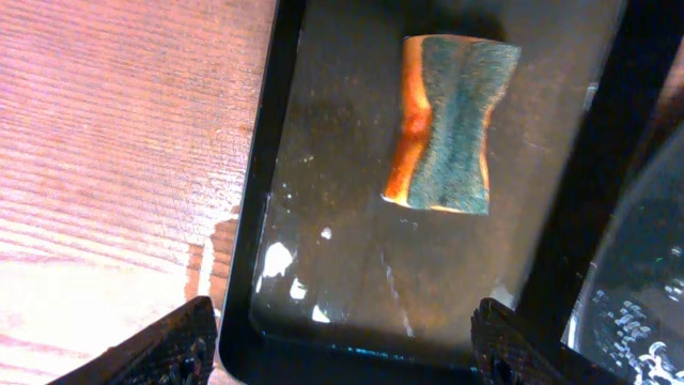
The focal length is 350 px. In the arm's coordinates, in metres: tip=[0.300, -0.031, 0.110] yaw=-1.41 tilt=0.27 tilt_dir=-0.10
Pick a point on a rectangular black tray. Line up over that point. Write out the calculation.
Rectangular black tray: pixel (264, 359)
Going straight down, the gripper lands at: (329, 212)
Error right in the image: about -0.039 m
Error up in the image: about -0.085 m
Image right, in the arm's axes = (cos(yaw), sin(yaw)) = (cos(-1.41), sin(-1.41)) = (0.160, -0.987)
Image up, in the arm's axes = (-sin(yaw), cos(yaw)) = (0.987, 0.160)
Move = error right * image right + error up * image up = -0.039 * (0.160, -0.987) + (-0.085) * (0.987, 0.160) = (-0.090, 0.025) m
New position = tip + move = (0.300, -0.031) + (-0.090, 0.025) = (0.210, -0.006) m
Length of the move = sqrt((-0.090)^2 + 0.025^2) = 0.093 m
Already lined up (within 0.02 m)? 0.093 >= 0.02, so no
